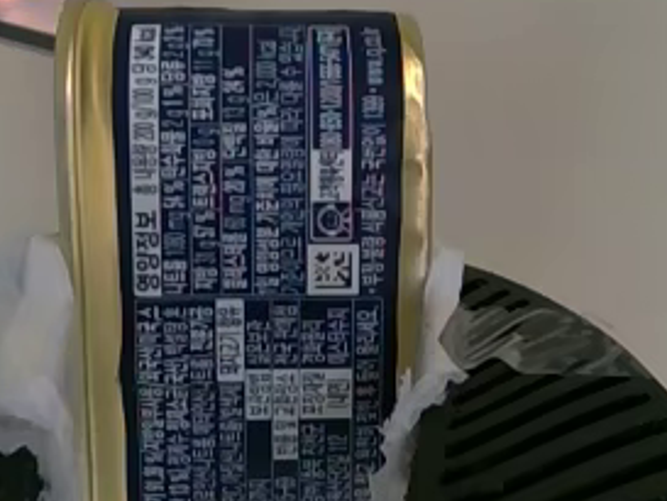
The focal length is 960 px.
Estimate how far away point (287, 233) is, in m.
0.12
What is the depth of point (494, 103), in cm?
29.2
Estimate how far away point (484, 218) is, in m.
0.29
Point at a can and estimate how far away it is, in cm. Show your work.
Pixel: (245, 152)
Edge pixels: (79, 316), (418, 308)
Span in pixels = sqrt((418 - 79)^2 + (316 - 308)^2) = 339 px
Actual span ≈ 4.2 cm
Distance from the camera = focal length * actual span / span in pixels = 960 * 4.2 / 339 = 11.9 cm
